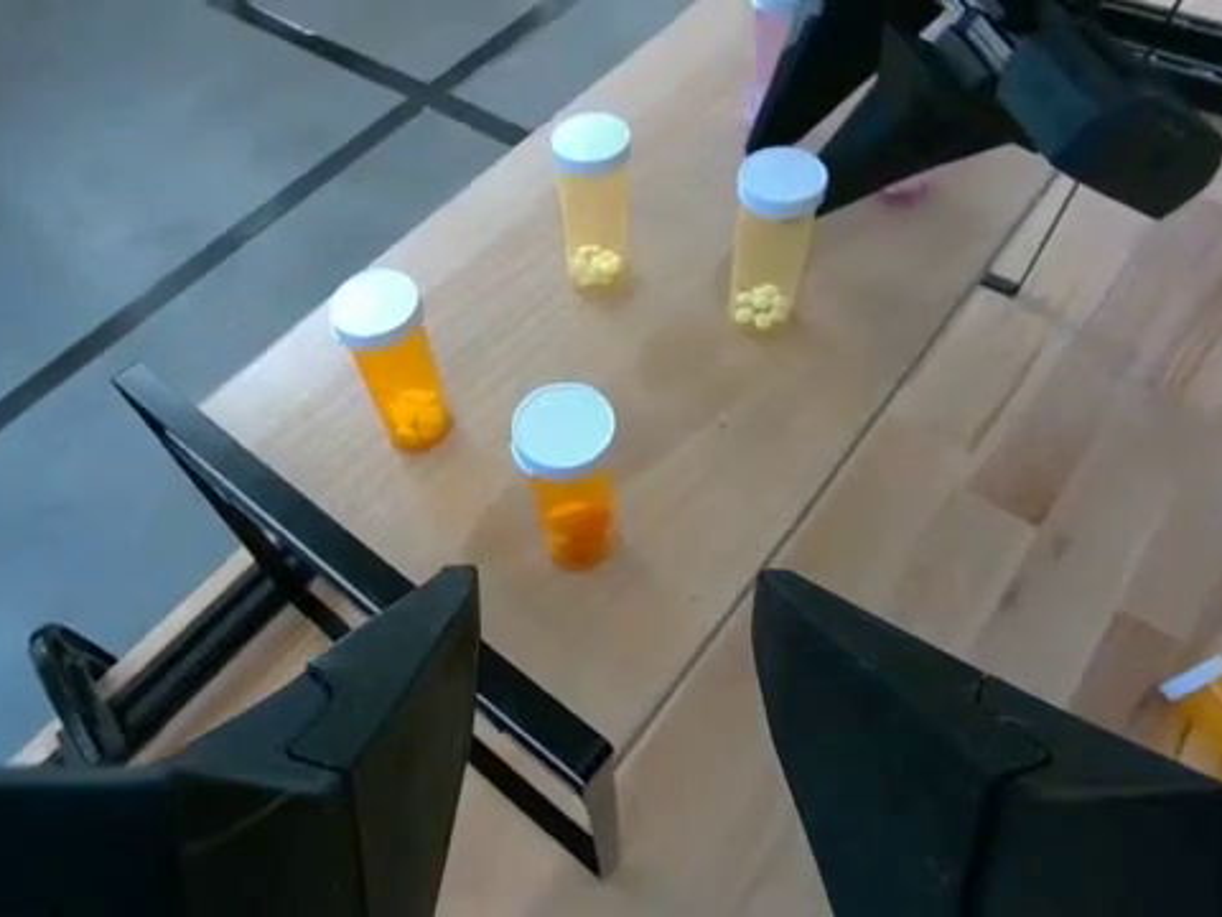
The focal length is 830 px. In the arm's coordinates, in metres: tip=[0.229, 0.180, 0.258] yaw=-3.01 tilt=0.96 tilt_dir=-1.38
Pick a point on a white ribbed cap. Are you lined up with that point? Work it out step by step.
White ribbed cap: at (375, 306)
Spot straight below the gripper: (648, 899)
Error right in the image ~ -0.068 m
Error up in the image ~ 0.123 m
Image right, in the arm's axes = (cos(yaw), sin(yaw)) = (cos(-3.01), sin(-3.01)) = (-0.991, -0.131)
Image up, in the arm's axes = (-sin(yaw), cos(yaw)) = (0.131, -0.991)
Move = error right * image right + error up * image up = -0.068 * (-0.991, -0.131) + 0.123 * (0.131, -0.991) = (0.084, -0.113) m
New position = tip + move = (0.229, 0.180) + (0.084, -0.113) = (0.313, 0.067) m
Distance to move = sqrt(0.084**2 + (-0.113)**2) = 0.141 m
Lined up (within 0.02 m)? 0.141 >= 0.02, so no
